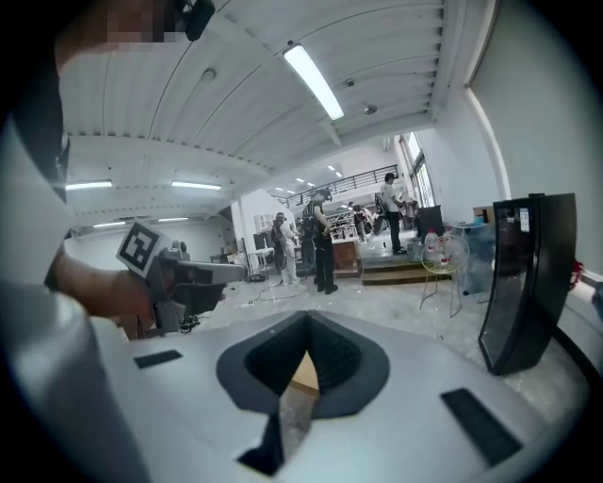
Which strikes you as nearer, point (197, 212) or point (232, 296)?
point (232, 296)

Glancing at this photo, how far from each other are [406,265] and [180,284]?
9.194 feet

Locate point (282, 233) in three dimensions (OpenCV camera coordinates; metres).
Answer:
(-0.508, -0.108, 2.903)

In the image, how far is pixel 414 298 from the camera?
1482 millimetres

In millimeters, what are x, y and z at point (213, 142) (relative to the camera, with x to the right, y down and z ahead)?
(-1636, -1679, 1937)

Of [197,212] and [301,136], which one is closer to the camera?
[301,136]

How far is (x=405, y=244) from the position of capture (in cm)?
342.0

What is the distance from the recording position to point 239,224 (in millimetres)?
4935

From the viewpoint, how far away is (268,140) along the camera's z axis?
7.619ft

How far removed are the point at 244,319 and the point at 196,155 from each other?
9.377 feet

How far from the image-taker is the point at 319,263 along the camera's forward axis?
7.548 feet

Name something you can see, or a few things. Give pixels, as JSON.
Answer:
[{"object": "tabletop", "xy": [304, 376]}]

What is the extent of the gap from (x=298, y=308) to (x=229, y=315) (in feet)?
3.732

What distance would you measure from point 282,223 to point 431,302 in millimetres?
2821

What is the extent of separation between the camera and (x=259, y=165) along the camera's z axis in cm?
318.1

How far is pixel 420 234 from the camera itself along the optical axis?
250.4 cm

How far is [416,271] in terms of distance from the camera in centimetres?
198.1

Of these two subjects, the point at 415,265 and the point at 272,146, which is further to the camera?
the point at 272,146
